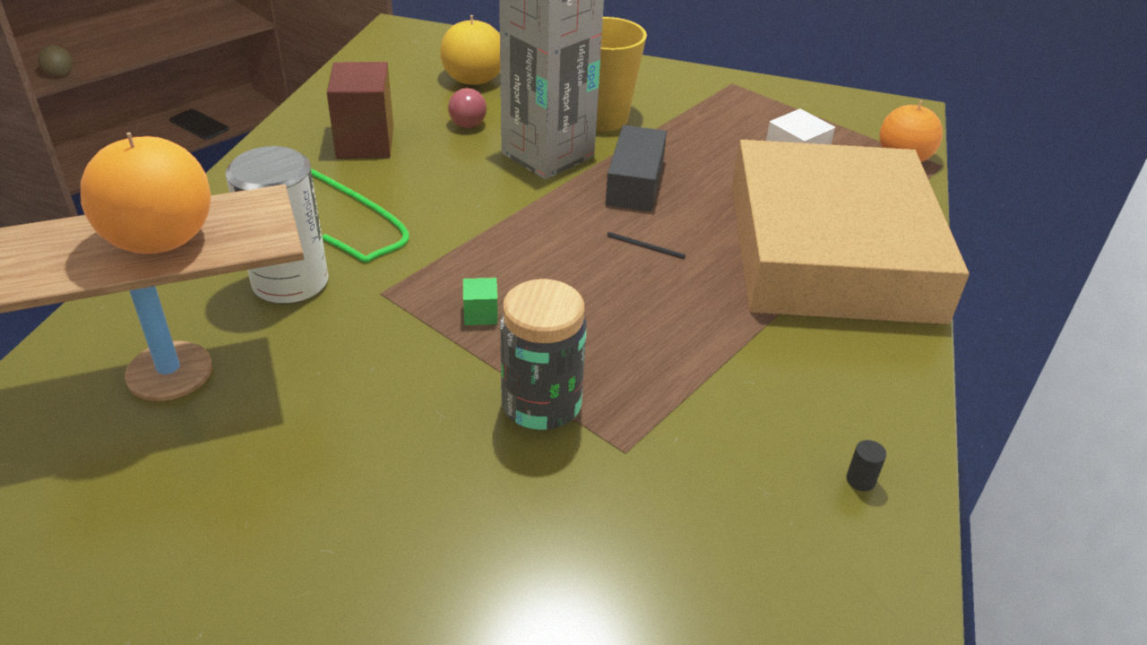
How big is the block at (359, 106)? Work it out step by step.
Actual size ≈ 10.0 cm
Edge pixels: (357, 61), (362, 158)
Apparent size = sqrt((362 - 357)^2 + (158 - 61)^2) = 97 px
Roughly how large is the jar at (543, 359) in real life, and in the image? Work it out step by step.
Actual size ≈ 11.2 cm
Edge pixels: (543, 279), (543, 428)
Apparent size = 428 - 279 = 149 px
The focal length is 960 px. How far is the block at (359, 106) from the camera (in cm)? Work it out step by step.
Depth = focal length * actual size / apparent size = 960 * 10.0 / 97 = 99.0 cm
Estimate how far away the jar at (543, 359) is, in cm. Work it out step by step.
Depth = focal length * actual size / apparent size = 960 * 11.2 / 149 = 72.2 cm
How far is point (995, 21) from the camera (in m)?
3.175
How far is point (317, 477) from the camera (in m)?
0.685
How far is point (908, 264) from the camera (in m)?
0.808
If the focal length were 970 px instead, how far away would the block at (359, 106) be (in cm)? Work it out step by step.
Depth = focal length * actual size / apparent size = 970 * 10.0 / 97 = 100.0 cm
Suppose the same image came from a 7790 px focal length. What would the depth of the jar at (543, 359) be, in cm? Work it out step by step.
Depth = focal length * actual size / apparent size = 7790 * 11.2 / 149 = 585.6 cm
